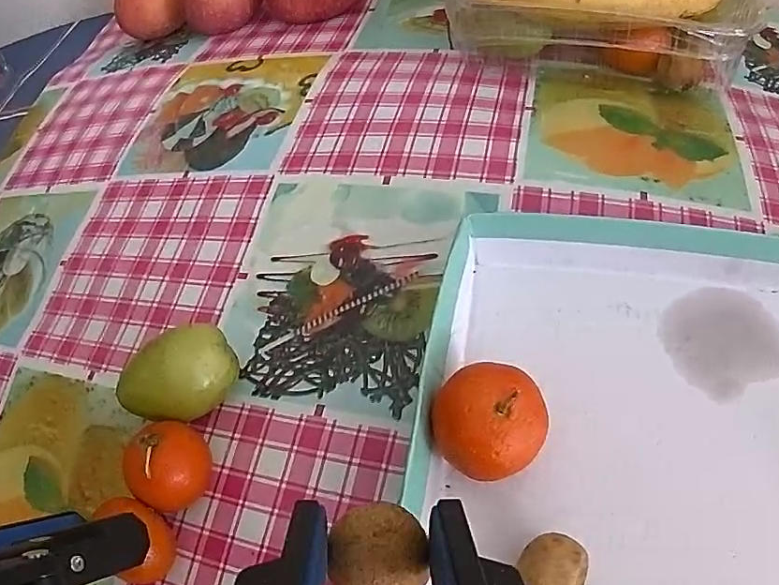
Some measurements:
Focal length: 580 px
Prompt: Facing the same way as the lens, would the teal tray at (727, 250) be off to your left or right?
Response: right

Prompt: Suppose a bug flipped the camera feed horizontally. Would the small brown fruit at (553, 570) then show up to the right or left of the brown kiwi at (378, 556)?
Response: left

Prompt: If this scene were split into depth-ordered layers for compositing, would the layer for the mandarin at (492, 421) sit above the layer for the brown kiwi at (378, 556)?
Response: no

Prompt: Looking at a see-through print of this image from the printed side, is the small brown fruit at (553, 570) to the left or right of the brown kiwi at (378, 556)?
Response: right

